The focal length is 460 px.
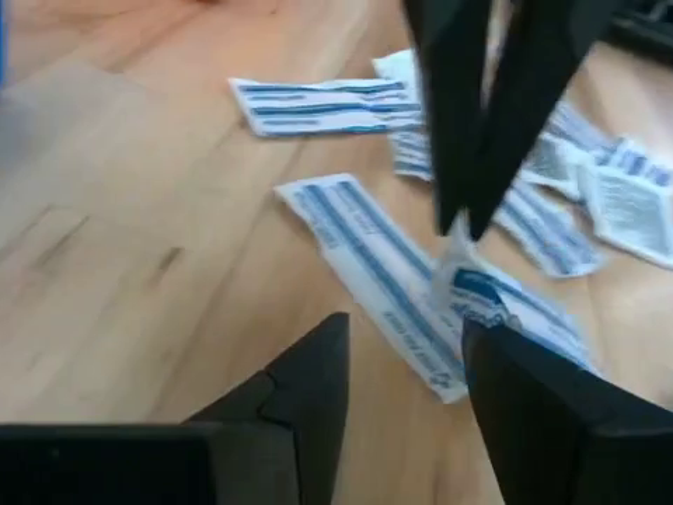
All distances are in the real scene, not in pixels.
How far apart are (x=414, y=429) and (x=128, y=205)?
4.08 inches

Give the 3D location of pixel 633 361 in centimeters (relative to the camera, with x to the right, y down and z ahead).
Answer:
(9.9, 3.6, 14.4)

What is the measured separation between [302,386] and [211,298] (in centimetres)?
6.2

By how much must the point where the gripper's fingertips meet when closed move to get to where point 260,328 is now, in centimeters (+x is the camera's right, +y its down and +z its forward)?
(-3.8, 0.0, 1.3)

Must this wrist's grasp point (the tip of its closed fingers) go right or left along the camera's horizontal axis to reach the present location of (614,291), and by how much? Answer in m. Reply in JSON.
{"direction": "right", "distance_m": 0.089}

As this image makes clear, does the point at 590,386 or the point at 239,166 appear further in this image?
the point at 239,166

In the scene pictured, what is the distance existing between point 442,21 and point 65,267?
10.7 centimetres

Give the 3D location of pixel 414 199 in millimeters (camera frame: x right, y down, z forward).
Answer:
(30, -20, 174)

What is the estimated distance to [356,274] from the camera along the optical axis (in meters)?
0.14

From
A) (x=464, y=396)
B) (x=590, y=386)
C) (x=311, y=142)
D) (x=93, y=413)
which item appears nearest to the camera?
(x=590, y=386)

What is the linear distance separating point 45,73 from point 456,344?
0.17m

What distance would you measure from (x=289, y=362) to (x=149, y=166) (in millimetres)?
103

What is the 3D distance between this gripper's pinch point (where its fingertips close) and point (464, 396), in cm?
2.9

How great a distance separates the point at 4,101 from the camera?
6.19 inches

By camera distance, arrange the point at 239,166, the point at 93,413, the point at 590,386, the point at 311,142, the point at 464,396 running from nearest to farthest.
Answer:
the point at 590,386, the point at 93,413, the point at 464,396, the point at 239,166, the point at 311,142

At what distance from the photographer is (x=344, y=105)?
0.21 m

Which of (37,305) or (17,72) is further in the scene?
(17,72)

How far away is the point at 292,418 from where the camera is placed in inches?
2.35

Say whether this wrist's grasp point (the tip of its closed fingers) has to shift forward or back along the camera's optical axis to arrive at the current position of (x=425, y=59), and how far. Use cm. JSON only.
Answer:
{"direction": "back", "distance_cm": 3.0}

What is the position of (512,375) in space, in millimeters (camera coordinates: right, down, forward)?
(30, 21, 76)

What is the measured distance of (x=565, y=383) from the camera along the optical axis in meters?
0.07

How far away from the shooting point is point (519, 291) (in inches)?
5.93

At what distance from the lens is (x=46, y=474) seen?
0.04 m

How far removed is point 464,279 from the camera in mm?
135

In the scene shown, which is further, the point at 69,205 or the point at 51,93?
the point at 51,93

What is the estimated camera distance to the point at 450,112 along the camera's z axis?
0.265 ft

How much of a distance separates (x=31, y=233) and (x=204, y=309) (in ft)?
0.17
